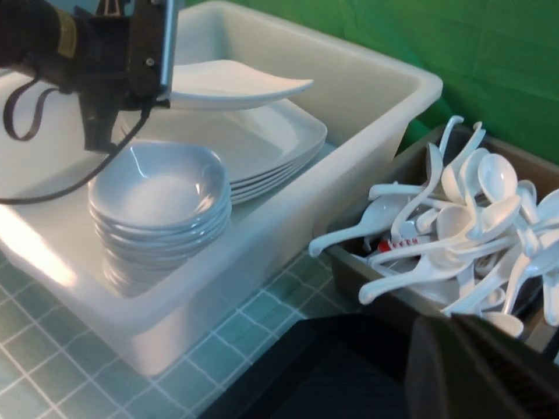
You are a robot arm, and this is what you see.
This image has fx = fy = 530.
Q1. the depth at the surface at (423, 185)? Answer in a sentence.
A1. From where the picture was taken, the surface at (423, 185) is about 61.5 cm away.

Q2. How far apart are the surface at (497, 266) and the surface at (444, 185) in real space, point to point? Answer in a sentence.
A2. The direct distance between the surface at (497, 266) and the surface at (444, 185) works out to 11.2 cm.

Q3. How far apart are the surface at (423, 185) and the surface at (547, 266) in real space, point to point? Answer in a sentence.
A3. The distance from the surface at (423, 185) to the surface at (547, 266) is 15.6 cm.

